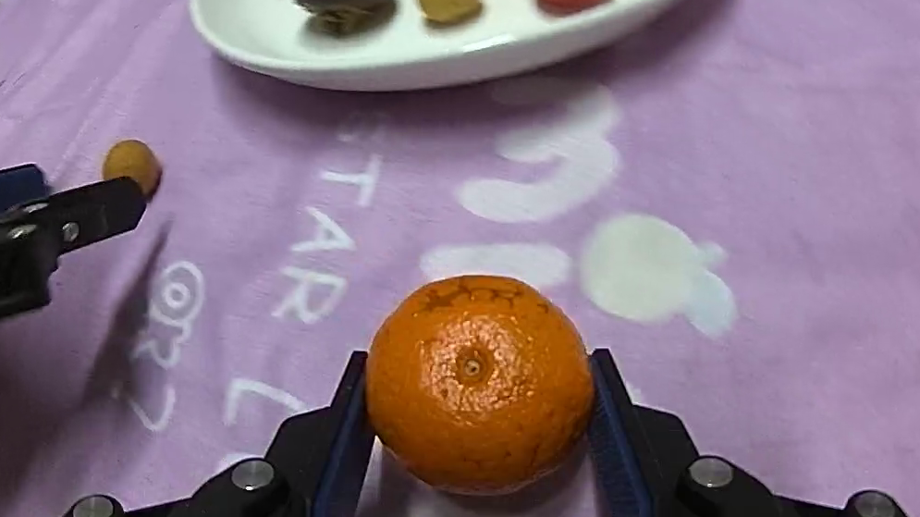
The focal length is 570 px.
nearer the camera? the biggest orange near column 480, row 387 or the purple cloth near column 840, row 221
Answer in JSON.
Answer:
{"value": "biggest orange"}
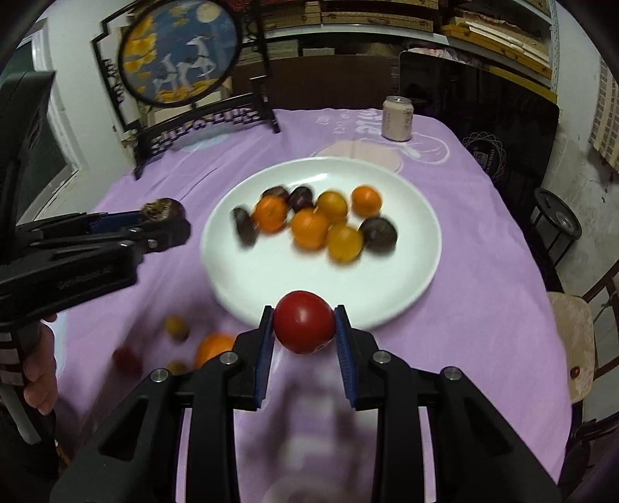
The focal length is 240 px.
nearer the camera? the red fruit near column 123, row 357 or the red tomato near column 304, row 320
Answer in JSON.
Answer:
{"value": "red tomato"}
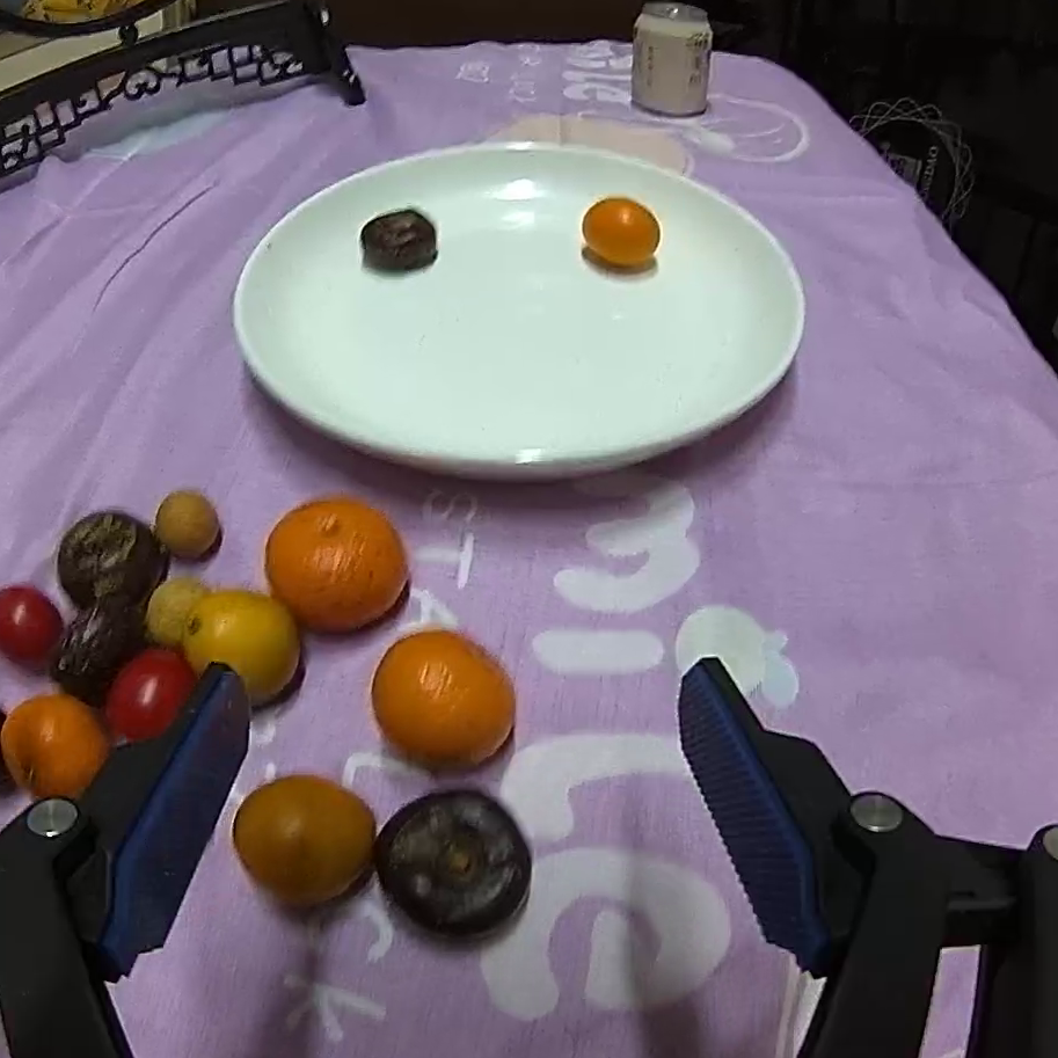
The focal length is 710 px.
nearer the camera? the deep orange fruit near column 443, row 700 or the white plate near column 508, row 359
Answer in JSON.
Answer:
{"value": "deep orange fruit"}
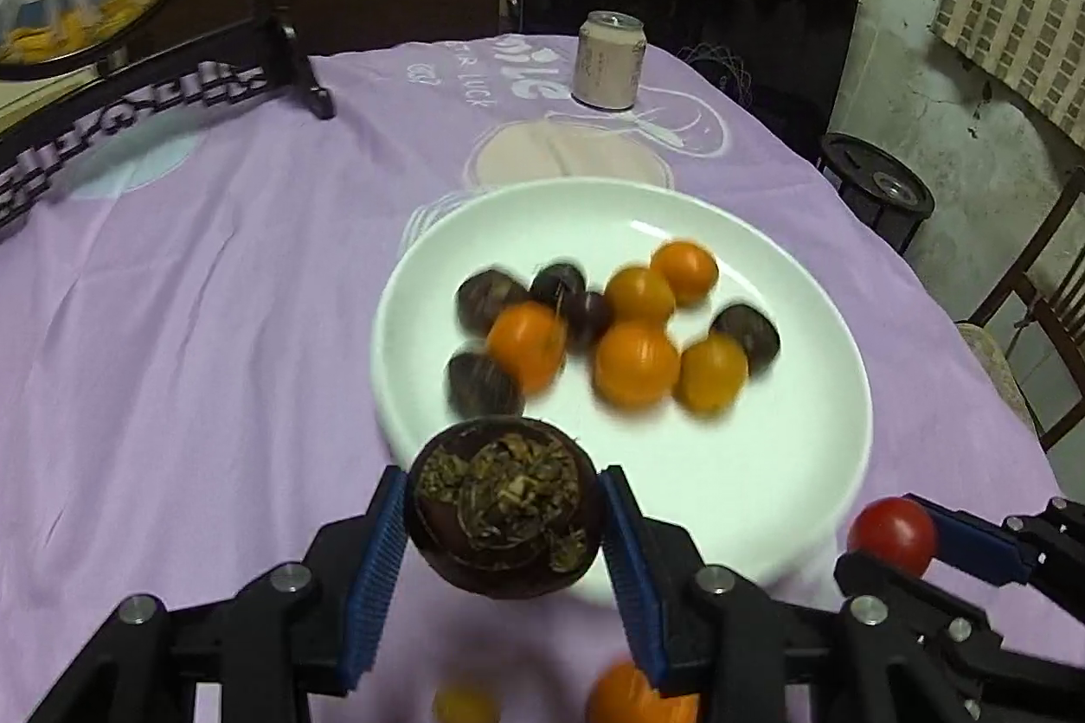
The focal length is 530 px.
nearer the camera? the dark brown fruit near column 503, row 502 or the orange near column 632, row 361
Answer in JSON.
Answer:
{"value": "dark brown fruit"}
